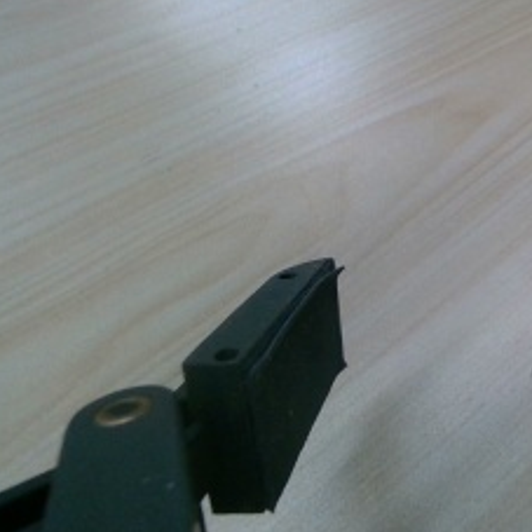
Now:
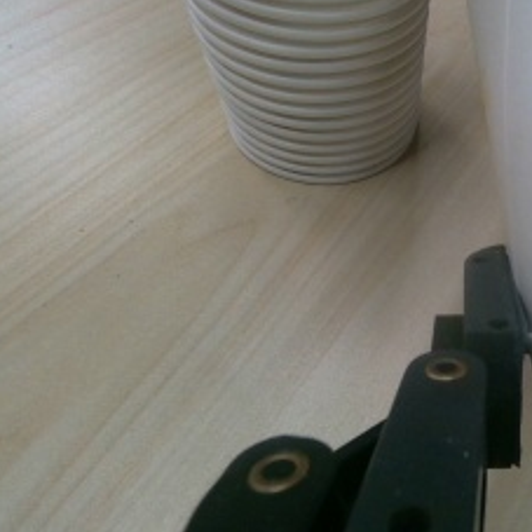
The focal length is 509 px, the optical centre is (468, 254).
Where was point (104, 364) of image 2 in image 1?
[524, 93]
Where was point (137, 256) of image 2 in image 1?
out of view
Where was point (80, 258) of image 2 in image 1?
[505, 34]
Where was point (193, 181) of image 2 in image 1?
out of view
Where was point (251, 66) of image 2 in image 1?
out of view
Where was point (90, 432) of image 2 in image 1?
[517, 126]
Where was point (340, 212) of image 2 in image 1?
out of view
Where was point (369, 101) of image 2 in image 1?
out of view
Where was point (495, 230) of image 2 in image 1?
out of view
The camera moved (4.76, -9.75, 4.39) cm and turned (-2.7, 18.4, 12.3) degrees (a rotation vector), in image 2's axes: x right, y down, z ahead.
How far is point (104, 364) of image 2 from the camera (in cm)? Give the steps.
In image 1: (524, 93)
Lens distortion: small
Corrected for the turn = (524, 93) rotated by (2.7, -18.4, -12.3) degrees = (319, 71)
Shift in y = 71 - 364 = -293 px
Pixels from centre = 71 - 254 = -183 px
Depth = (focal length * move down - pixels from centre * move ahead) / shift = (509 * (-9.75) - (-183) * 4.39) / (-293) = (-4962.75 - (-803.37)) / (-293) = -4159.38 / (-293) = 14.2 cm
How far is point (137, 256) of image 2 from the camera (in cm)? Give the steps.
In image 1: out of view, so can't triangulate
Depth ≈ 15.9 cm
